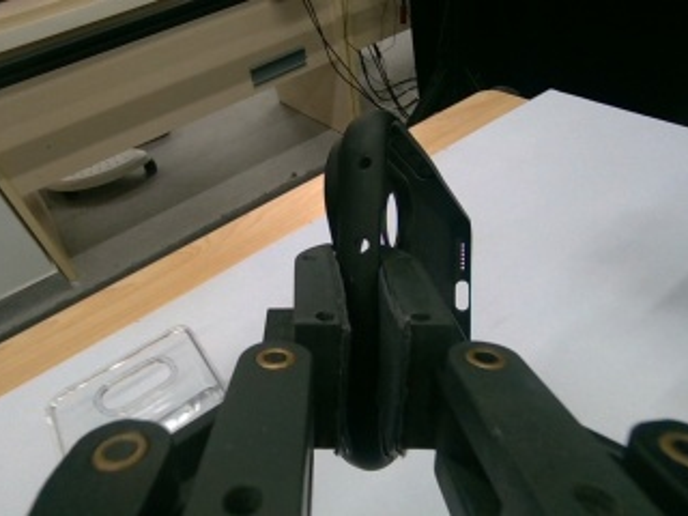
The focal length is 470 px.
> Let me know the depth of the surface at column 3, row 194. Reply in plain English.
I'd say 118.2 centimetres.
> Let me know the depth of the surface at column 585, row 201. Reply in plain English.
I'd say 47.5 centimetres.
> Let me know the depth of the surface at column 250, row 411. Reply in plain English.
I'd say 6.0 centimetres.
> Let me know the depth of the surface at column 439, row 65. Reply in plain English.
I'd say 147.0 centimetres.
> Let me know the depth of the surface at column 416, row 392. Reply in plain English.
I'd say 8.1 centimetres.
> Let me know the depth of the surface at column 652, row 338. Reply in plain English.
I'd say 35.7 centimetres.
> i need the depth for the surface at column 364, row 323
Reply in plain English.
About 9.9 centimetres from the camera.
> If I drew a straight line from the surface at column 439, row 65 to the surface at column 250, row 411, how long would it be? Reply in plain English.
156.9 centimetres or so.
